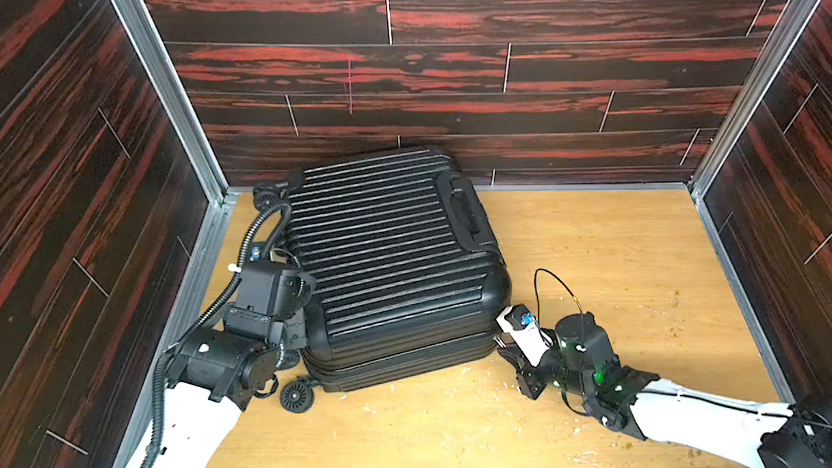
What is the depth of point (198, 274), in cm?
111.8
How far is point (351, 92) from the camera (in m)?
1.03
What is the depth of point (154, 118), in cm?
100.0
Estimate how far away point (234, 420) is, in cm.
48.6
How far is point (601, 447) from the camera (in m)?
0.85
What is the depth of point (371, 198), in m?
0.91
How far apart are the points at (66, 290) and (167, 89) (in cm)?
45.6
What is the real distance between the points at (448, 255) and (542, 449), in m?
0.36
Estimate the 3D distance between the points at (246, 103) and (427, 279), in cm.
58.7
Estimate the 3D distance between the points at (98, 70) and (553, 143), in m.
0.89
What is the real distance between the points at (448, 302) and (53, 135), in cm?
63.1
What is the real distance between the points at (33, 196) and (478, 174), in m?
0.85
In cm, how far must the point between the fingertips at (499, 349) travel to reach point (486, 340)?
3.4
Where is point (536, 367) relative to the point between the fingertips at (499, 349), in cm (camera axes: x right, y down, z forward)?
4.4, 0.4, -10.0
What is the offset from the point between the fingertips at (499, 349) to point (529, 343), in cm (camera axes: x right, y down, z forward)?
3.2, -3.3, -10.8
